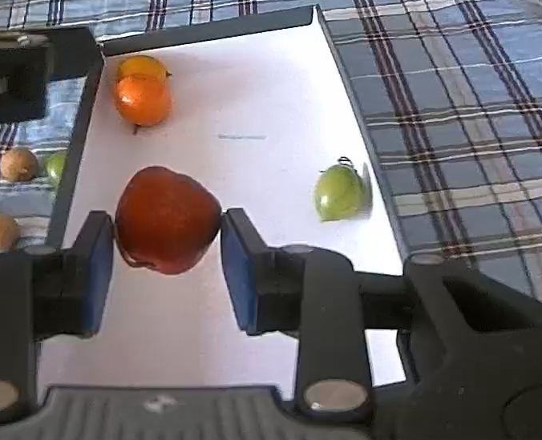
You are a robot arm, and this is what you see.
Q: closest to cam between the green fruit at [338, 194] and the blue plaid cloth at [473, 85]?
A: green fruit
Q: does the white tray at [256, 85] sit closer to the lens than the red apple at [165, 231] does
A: no
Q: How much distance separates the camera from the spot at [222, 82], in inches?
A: 16.9
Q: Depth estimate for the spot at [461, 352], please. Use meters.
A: 0.070
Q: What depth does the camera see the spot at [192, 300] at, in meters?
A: 0.308
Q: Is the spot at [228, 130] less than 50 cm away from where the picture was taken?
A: yes
